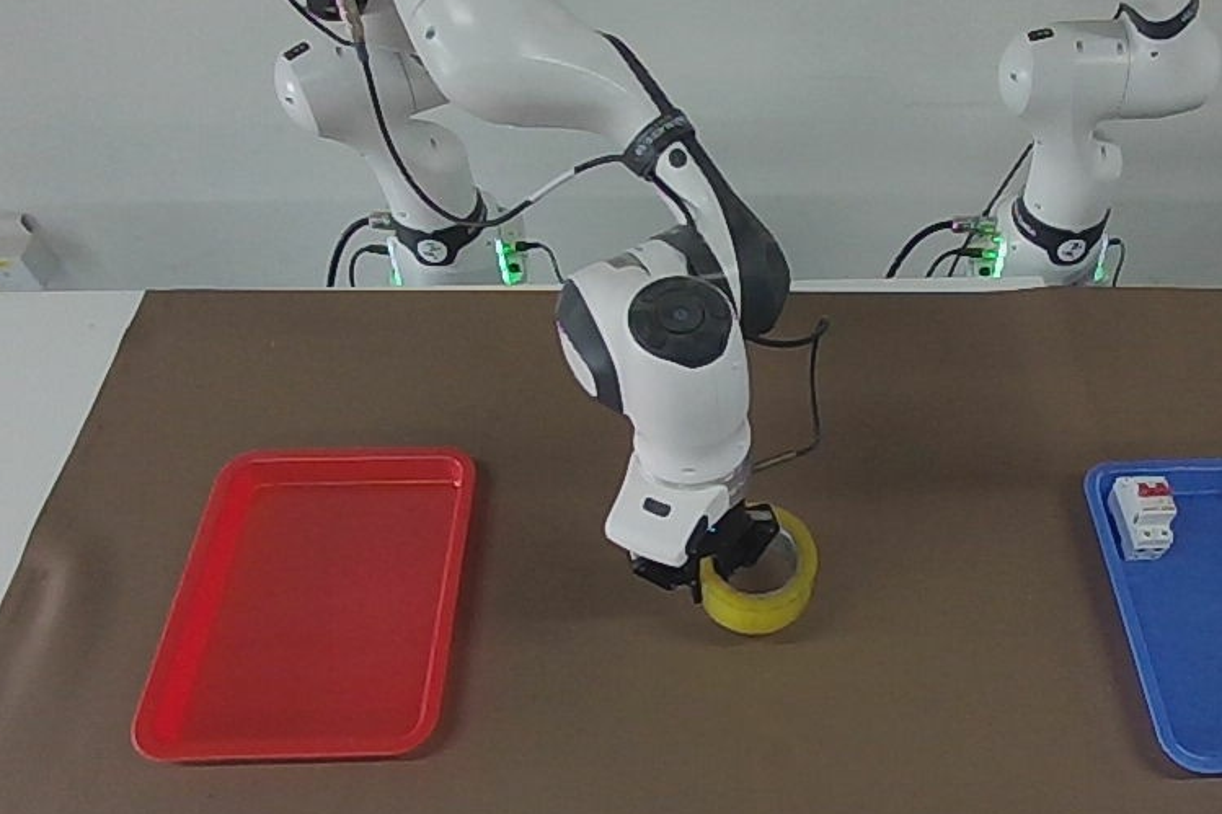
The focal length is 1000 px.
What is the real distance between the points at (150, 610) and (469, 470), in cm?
32.5
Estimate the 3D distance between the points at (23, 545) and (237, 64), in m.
0.967
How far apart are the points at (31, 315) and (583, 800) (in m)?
0.925
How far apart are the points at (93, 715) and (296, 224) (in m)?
1.243
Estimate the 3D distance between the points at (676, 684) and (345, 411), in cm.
50.3
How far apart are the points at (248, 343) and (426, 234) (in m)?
0.251
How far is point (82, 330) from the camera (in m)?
1.180
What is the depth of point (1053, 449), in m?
1.111
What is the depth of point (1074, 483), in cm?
107.4
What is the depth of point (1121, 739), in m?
0.918
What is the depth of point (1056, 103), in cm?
112.9
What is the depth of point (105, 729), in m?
0.899
